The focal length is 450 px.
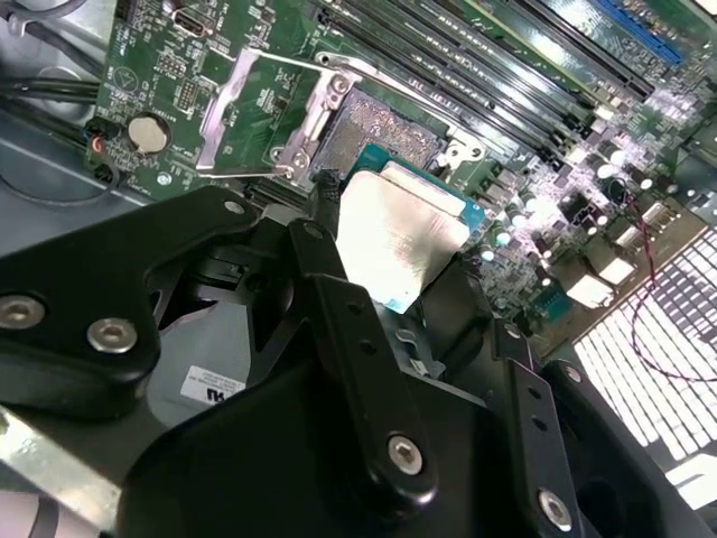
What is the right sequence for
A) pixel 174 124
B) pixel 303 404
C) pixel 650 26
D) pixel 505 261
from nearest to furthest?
1. pixel 303 404
2. pixel 650 26
3. pixel 174 124
4. pixel 505 261

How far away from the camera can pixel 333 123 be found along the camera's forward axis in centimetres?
23.3

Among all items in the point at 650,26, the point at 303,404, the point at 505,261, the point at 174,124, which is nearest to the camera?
the point at 303,404

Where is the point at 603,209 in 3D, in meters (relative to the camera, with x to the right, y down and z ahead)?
(0.146, -0.034, 0.262)

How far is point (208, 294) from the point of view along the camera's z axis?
0.102 m

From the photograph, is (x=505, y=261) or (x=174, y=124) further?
(x=505, y=261)

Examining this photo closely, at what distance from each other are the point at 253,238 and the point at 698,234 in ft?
0.795

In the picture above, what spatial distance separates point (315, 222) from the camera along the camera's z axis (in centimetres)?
11.5

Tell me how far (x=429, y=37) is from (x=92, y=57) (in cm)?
17.8

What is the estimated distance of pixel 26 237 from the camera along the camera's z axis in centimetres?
20.5

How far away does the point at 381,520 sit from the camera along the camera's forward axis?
59 millimetres

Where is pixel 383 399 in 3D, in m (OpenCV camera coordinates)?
(0.004, 0.020, 0.068)

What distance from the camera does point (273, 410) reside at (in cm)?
6.7

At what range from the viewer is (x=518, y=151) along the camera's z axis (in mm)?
244

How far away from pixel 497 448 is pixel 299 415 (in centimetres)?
3.7

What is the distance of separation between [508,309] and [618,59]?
0.164 meters

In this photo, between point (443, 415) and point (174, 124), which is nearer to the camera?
point (443, 415)

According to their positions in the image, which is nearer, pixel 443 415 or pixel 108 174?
pixel 443 415

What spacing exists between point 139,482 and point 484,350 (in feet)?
0.278

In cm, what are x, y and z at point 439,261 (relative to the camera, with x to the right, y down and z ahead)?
(2.8, -0.2, 15.2)

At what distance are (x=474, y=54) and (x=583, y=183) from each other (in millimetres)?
100

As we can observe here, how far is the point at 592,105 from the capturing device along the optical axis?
0.730ft

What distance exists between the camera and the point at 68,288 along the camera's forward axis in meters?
0.064
